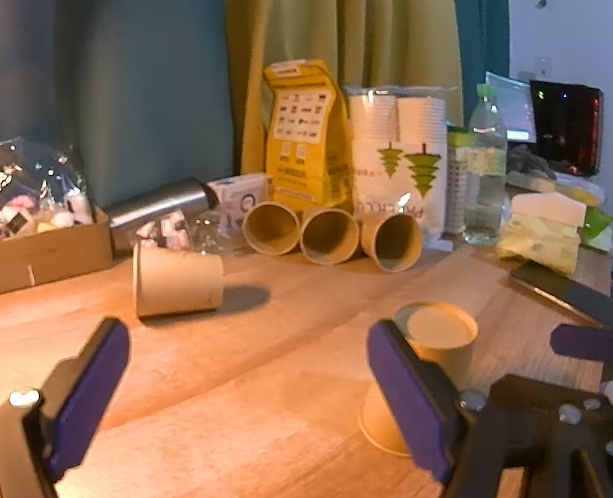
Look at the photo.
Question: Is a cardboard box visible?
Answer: Yes

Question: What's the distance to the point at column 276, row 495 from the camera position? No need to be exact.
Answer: ~0.17m

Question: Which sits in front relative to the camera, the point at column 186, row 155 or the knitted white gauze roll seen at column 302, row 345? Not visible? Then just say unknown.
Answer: unknown

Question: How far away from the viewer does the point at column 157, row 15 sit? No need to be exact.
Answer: ~0.42m

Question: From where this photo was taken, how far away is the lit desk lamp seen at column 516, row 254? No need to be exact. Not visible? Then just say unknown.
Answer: unknown

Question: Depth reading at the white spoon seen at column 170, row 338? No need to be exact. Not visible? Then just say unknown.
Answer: unknown

